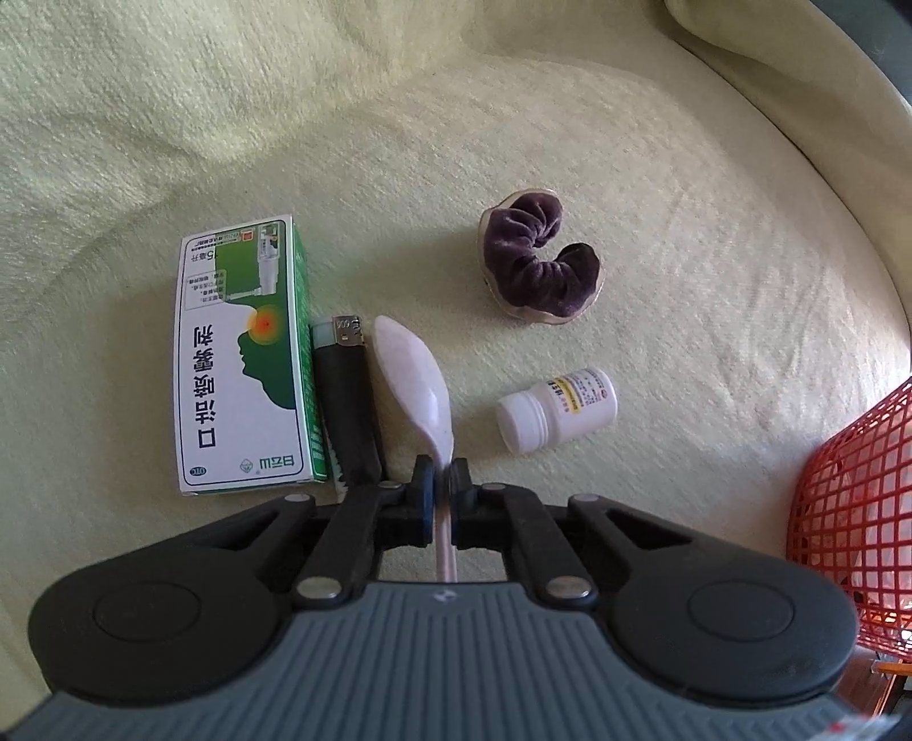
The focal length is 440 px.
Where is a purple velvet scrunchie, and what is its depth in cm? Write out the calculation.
Location: (542, 267)
Opposite edges: (499, 207), (575, 316)
Span in pixels = √((575 - 499)² + (316 - 207)²) = 133 px
Physical span ≈ 5.4 cm
Distance = focal length × physical span / span in pixels = 440 × 5.4 / 133 = 17.9 cm
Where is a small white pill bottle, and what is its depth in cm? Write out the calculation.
Location: (556, 412)
Opposite edges: (547, 380), (567, 440)
Span in pixels = √((567 - 547)² + (440 - 380)²) = 63 px
Physical span ≈ 2.4 cm
Distance = focal length × physical span / span in pixels = 440 × 2.4 / 63 = 16.8 cm
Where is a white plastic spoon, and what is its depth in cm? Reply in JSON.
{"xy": [419, 382], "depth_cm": 14.5}
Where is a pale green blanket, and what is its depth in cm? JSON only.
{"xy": [513, 142], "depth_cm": 22.9}
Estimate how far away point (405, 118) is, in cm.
22.7
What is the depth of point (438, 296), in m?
0.20
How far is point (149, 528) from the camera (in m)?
0.16
